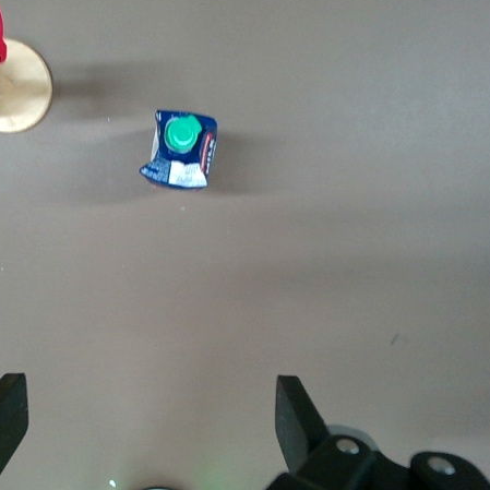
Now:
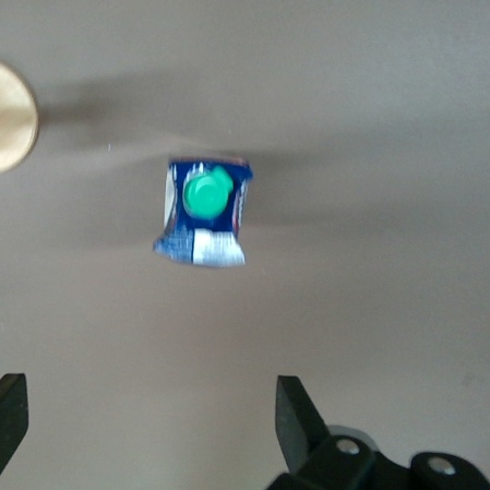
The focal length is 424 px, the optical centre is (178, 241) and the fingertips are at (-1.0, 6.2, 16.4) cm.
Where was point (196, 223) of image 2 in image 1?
[173, 155]
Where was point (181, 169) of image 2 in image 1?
[164, 115]
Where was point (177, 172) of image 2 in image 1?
[161, 117]
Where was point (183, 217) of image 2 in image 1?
[164, 150]
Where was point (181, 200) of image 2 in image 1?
[163, 136]
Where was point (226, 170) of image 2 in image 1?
[197, 118]
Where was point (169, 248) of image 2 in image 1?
[152, 172]
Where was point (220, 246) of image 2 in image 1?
[190, 173]
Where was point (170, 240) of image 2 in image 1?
[153, 167]
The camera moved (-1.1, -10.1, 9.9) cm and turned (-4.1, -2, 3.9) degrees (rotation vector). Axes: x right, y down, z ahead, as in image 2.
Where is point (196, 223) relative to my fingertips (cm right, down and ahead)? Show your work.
Match in image 1: (173, 155)
Lens distortion: small
With the camera's turn undone = (173, 155) rotated by (4.1, 2, -3.9) degrees = (181, 123)
Disparity in y = 123 - 223 = -100 px
Pixels from centre = 123 - 241 = -118 px
Depth = (focal length * move down - pixels from centre * move ahead) / disparity = (424 * (-10.1) - (-118) * 9.9) / (-100) = (-4282.4 - (-1168.2)) / (-100) = -3114.2 / (-100) = 31.1 cm
Right of the camera = (x - centre x) * depth / focal length = (196 - 178) * 31.1 / 424 = 1.3 cm
Down from the camera = (y - centre y) * depth / focal length = (223 - 241) * 31.1 / 424 = -1.3 cm
From the fingertips = (right, down, depth) - fingertips = (1.3, -1.3, 31.1) - (-1.0, 6.2, 16.4) = (2.3, -7.5, 14.7) cm
Is that point where the fingertips would close? no
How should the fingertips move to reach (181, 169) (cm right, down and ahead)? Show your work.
Match in image 1: (164, 115)
Lens distortion: small
With the camera's turn undone = (164, 115) rotated by (4.1, 2, -3.9) degrees = (169, 82)
Disparity in y = 82 - 169 = -87 px
Pixels from centre = 82 - 241 = -159 px
Depth = (focal length * move down - pixels from centre * move ahead) / disparity = (424 * (-10.1) - (-159) * 9.9) / (-87) = (-4282.4 - (-1574.1)) / (-87) = -2708.3 / (-87) = 31.1 cm
Right of the camera = (x - centre x) * depth / focal length = (181 - 178) * 31.1 / 424 = 0.2 cm
Down from the camera = (y - centre y) * depth / focal length = (169 - 241) * 31.1 / 424 = -5.3 cm
From the fingertips = (right, down, depth) - fingertips = (0.2, -5.3, 31.1) - (-1.0, 6.2, 16.4) = (1.2, -11.5, 14.7) cm
Is that point where the fingertips would close? no
